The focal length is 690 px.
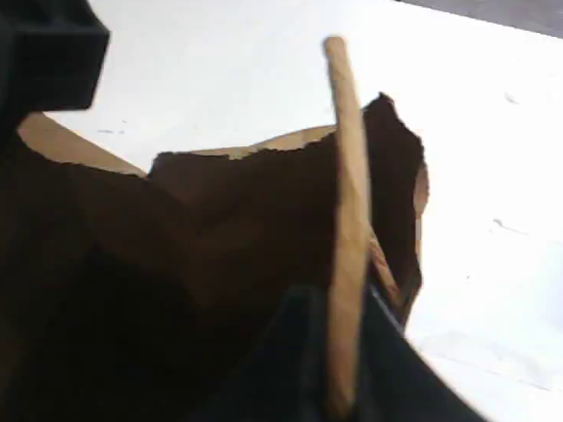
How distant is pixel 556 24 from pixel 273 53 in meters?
1.40

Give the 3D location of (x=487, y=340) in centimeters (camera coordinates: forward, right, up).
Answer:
(45.3, 13.4, -8.4)

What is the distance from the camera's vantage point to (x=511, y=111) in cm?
57.4

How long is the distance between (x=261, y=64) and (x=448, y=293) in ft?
0.87

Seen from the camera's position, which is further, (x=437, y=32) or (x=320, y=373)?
(x=437, y=32)

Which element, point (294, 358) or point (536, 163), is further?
point (536, 163)

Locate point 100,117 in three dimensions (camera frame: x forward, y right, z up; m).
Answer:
(0.571, -0.147, 0.077)

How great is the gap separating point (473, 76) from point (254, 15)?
21.3 cm

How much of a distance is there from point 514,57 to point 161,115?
0.32 m

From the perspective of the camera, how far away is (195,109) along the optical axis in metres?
0.58

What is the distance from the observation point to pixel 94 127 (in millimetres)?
565

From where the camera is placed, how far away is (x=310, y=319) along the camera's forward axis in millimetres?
103

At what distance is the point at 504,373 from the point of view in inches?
17.34

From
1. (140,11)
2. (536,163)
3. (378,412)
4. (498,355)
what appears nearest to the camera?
(378,412)

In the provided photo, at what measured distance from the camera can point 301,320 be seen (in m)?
0.10

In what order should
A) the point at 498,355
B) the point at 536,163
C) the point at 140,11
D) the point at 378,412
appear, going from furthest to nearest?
the point at 140,11, the point at 536,163, the point at 498,355, the point at 378,412

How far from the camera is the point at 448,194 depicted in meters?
0.52

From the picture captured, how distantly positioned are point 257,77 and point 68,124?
0.16 m

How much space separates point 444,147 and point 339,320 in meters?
0.47

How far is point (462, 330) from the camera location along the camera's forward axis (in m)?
0.46

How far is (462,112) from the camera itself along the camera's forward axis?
0.57 metres

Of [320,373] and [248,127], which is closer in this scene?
[320,373]

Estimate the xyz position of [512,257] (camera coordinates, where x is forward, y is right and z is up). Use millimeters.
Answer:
(489, 164, -33)
